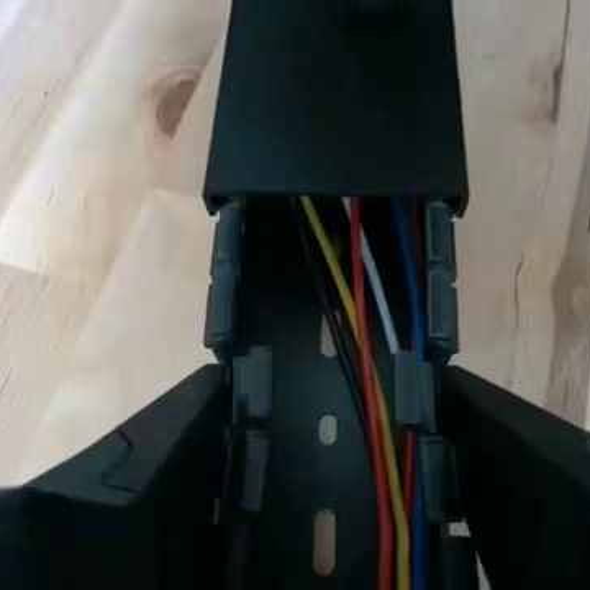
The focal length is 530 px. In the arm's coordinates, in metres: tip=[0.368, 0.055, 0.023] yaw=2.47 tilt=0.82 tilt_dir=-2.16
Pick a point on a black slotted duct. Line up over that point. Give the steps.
Black slotted duct: at (295, 430)
Going straight down, the gripper lands at: (338, 391)
Error right in the picture ≈ -0.008 m
Error up in the picture ≈ -0.009 m
Picture right, in the arm's axes = (cos(yaw), sin(yaw)) = (cos(2.47), sin(2.47)) = (-0.783, 0.622)
Picture up, in the arm's axes = (-sin(yaw), cos(yaw)) = (-0.622, -0.783)
Move = error right × picture right + error up × picture up = -0.008 × (-0.783, 0.622) + (-0.009) × (-0.622, -0.783) = (0.012, 0.002) m
New position = tip + move = (0.368, 0.055) + (0.012, 0.002) = (0.380, 0.057) m
Distance to move = √(0.012² + 0.002²) = 0.012 m
Lined up before moving (within 0.02 m)? 0.012 < 0.02, so yes
